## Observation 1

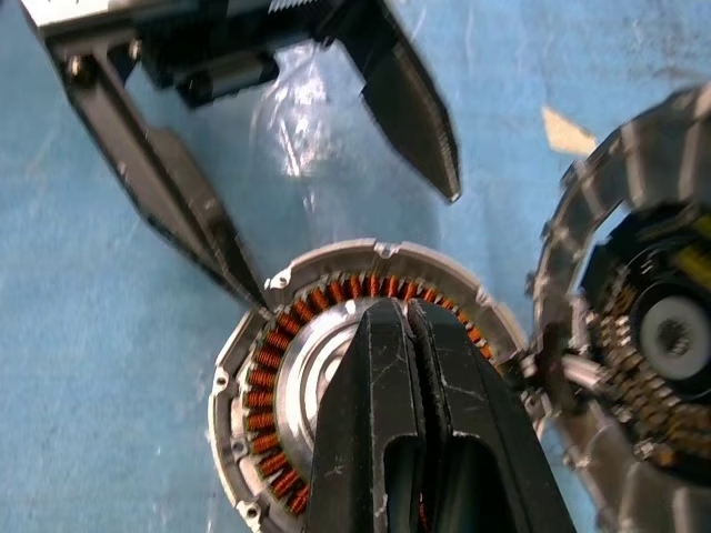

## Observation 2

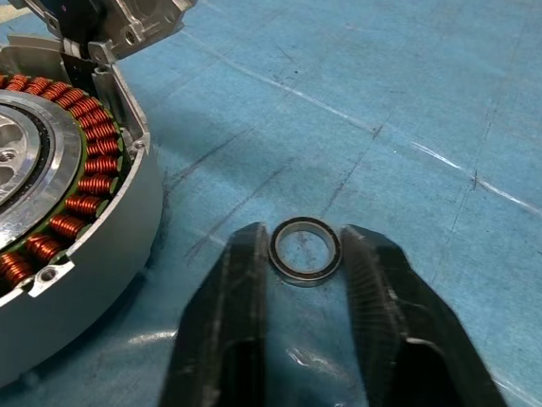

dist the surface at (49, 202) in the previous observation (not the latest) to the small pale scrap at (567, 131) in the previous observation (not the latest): 9.4 inches
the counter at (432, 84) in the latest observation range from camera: 6.4 inches
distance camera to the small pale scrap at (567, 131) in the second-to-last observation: 8.8 inches
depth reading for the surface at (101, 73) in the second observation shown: 4.1 inches
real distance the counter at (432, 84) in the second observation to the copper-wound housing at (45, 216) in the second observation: 6.1 inches
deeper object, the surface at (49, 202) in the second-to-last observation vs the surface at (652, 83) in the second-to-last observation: the surface at (652, 83) in the second-to-last observation
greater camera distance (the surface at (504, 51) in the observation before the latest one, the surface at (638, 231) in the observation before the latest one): the surface at (504, 51) in the observation before the latest one
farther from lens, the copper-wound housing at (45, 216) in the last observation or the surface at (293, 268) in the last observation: the surface at (293, 268) in the last observation
